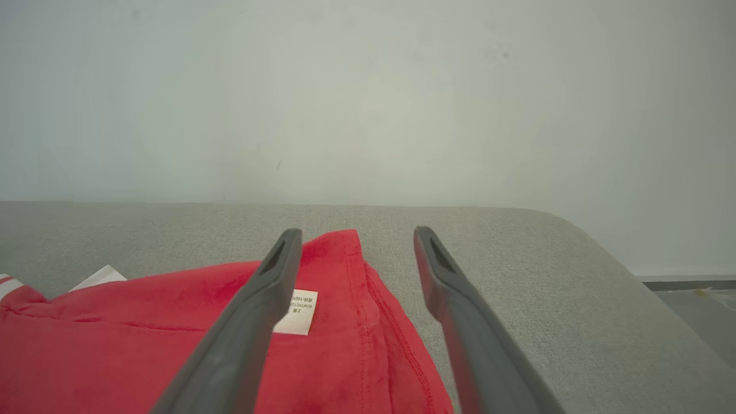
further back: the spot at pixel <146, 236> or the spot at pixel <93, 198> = spot at pixel <93, 198>
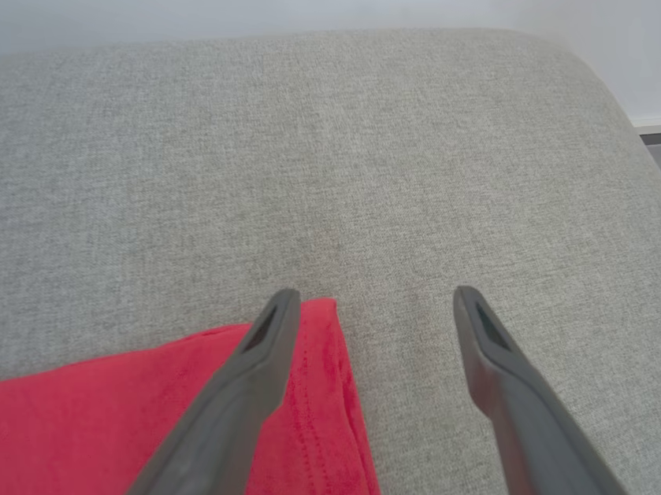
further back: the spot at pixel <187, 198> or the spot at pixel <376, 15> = spot at pixel <376, 15>
